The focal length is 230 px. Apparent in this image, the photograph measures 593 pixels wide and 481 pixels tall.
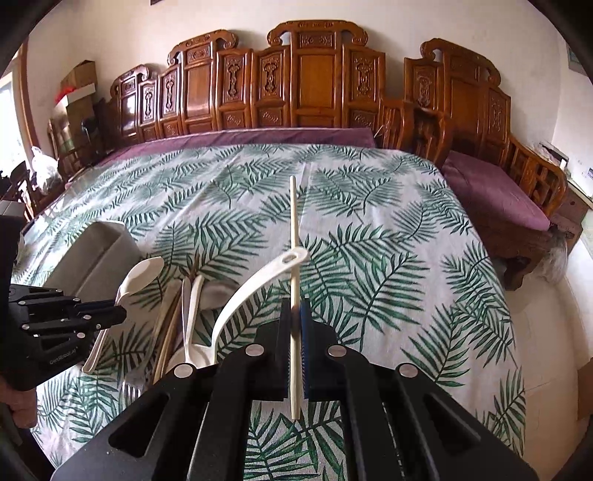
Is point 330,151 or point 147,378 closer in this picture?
point 147,378

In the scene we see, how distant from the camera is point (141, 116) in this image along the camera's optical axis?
1.17 metres

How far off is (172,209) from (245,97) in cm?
101.1

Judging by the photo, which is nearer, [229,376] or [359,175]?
[229,376]

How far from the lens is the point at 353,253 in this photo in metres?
0.27

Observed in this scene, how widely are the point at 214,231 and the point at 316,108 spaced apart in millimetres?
1000

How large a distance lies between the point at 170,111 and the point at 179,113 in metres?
0.08

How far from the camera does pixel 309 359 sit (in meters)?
0.08

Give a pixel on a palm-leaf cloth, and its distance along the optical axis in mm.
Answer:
[389, 259], 262 mm

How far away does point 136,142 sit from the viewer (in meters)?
1.28

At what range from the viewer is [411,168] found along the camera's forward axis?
456mm

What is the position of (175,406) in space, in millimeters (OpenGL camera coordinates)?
(-36, -46, -49)

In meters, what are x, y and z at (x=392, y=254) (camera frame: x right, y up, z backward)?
(0.122, -0.005, -0.270)

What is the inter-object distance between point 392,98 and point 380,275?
3.588 feet

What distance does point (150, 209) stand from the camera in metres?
0.37

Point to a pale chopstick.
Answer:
[294,229]

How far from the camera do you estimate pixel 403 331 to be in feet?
0.65

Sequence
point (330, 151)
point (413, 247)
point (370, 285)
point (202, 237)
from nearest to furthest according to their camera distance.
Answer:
point (370, 285) < point (413, 247) < point (202, 237) < point (330, 151)

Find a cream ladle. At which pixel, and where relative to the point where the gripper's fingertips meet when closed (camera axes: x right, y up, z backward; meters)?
[256, 285], offset (-0.025, 0.014, -0.012)

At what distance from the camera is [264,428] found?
0.463ft
